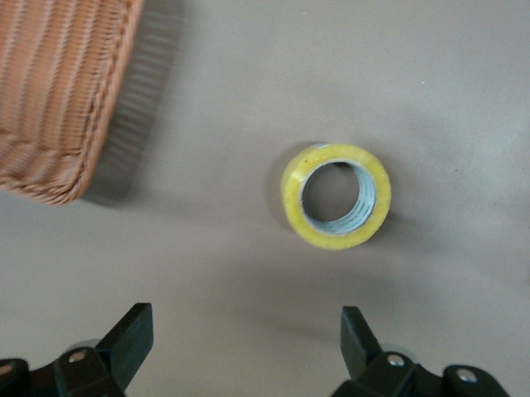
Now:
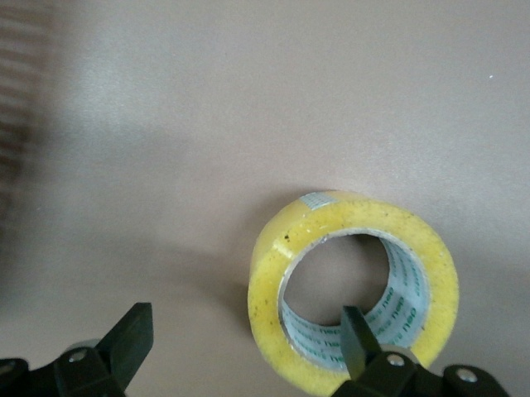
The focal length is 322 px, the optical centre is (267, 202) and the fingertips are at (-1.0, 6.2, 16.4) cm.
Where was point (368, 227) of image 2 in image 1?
[347, 158]
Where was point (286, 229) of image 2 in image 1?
[305, 157]
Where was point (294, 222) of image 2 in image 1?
[309, 154]
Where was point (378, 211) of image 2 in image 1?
[353, 150]
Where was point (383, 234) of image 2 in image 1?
[355, 162]
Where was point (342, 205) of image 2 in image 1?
[334, 146]
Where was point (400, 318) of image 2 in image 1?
[362, 212]
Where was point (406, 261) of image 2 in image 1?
[366, 181]
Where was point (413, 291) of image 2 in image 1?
[369, 197]
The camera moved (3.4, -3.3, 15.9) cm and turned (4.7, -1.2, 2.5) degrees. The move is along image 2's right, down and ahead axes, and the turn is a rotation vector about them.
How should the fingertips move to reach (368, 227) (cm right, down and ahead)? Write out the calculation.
In image 1: (347, 158)
Lens distortion: small
Corrected for the turn = (347, 158) rotated by (-4.7, 1.2, -2.5) degrees = (352, 181)
Shift in y = 181 - 227 = -46 px
Pixels from centre = 181 - 202 = -21 px
Depth = (focal length * move down - pixels from centre * move ahead) / shift = (322 * (-3.3) - (-21) * 15.9) / (-46) = (-1062.6 - (-333.9)) / (-46) = -728.7 / (-46) = 15.8 cm
Right of the camera = (x - centre x) * depth / focal length = (368 - 267) * 15.8 / 322 = 5.0 cm
Down from the camera = (y - centre y) * depth / focal length = (227 - 202) * 15.8 / 322 = 1.2 cm
Offset = (right, down, depth) - fingertips = (5.0, 1.2, 15.8) - (-1.0, 6.2, 16.4) = (6.0, -5.0, -0.6) cm
Between the fingers? no
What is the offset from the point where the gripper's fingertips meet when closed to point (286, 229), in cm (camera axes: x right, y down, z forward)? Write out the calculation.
In image 1: (305, 157)
Lens distortion: small
Corrected for the turn = (305, 157) rotated by (-4.7, 1.2, -2.5) degrees = (310, 182)
Shift in y = 182 - 229 = -47 px
Pixels from centre = 182 - 202 = -20 px
Depth = (focal length * move down - pixels from centre * move ahead) / shift = (322 * (-3.3) - (-20) * 15.9) / (-47) = (-1062.6 - (-318)) / (-47) = -744.6 / (-47) = 15.8 cm
Right of the camera = (x - centre x) * depth / focal length = (286 - 267) * 15.8 / 322 = 0.9 cm
Down from the camera = (y - centre y) * depth / focal length = (229 - 202) * 15.8 / 322 = 1.3 cm
Offset = (right, down, depth) - fingertips = (0.9, 1.3, 15.8) - (-1.0, 6.2, 16.4) = (1.9, -4.9, -0.6) cm
Between the fingers? no
